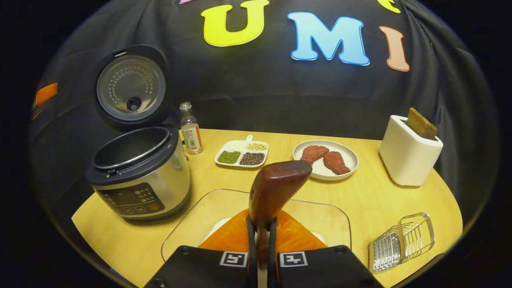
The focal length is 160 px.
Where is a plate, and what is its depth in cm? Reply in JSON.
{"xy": [236, 145], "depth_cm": 55.3}
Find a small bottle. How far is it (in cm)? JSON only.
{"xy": [188, 120], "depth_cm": 45.4}
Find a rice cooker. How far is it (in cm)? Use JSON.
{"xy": [138, 170], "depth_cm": 17.1}
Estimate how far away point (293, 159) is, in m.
0.47
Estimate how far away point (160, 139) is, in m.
0.26
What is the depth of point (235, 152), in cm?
50.3
